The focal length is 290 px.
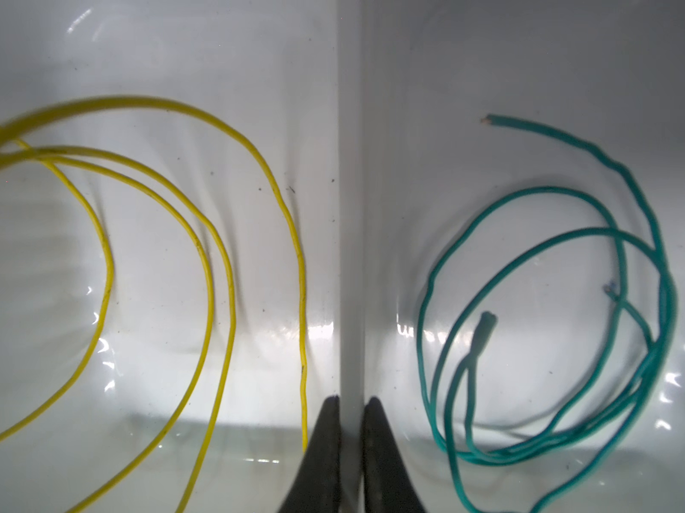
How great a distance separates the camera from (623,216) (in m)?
0.104

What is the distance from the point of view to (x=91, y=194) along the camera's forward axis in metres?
0.135

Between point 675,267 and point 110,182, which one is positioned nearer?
point 675,267

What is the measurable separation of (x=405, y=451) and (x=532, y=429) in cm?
6.3

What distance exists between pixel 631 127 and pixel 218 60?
6.39 inches

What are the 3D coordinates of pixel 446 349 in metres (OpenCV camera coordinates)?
(0.048, 0.040, 0.132)

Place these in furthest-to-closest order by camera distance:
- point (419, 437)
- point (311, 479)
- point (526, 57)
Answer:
point (419, 437), point (526, 57), point (311, 479)

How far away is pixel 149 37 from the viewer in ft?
0.383

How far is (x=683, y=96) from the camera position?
0.328ft

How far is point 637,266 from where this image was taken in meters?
0.107

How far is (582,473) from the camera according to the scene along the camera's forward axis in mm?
127

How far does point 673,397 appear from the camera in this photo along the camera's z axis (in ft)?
0.376

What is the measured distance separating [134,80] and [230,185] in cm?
5.3

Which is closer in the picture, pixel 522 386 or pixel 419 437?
pixel 522 386

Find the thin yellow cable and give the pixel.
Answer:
[211, 284]

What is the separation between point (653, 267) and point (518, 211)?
5.5cm

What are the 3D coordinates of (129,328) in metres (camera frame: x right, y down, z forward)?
(-0.106, 0.033, 0.150)

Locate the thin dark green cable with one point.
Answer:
[425, 313]

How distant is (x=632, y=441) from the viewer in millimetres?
121
